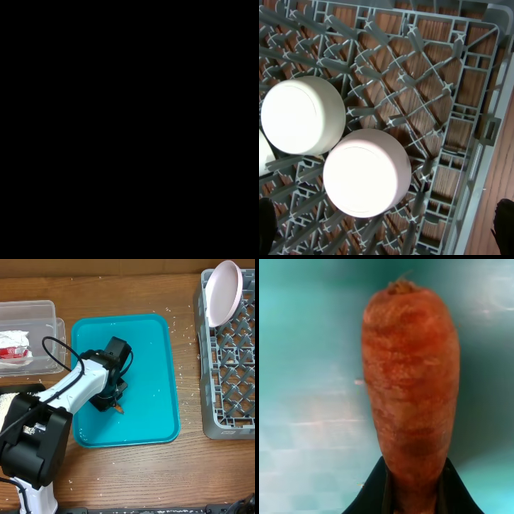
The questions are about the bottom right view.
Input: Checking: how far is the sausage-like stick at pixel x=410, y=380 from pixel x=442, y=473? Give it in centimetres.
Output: It's about 3.7 cm.
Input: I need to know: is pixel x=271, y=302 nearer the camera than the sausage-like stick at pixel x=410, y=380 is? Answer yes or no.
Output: no
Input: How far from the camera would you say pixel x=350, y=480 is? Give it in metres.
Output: Approximately 0.107 m.
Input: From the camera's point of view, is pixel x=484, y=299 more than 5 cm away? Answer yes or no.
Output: yes
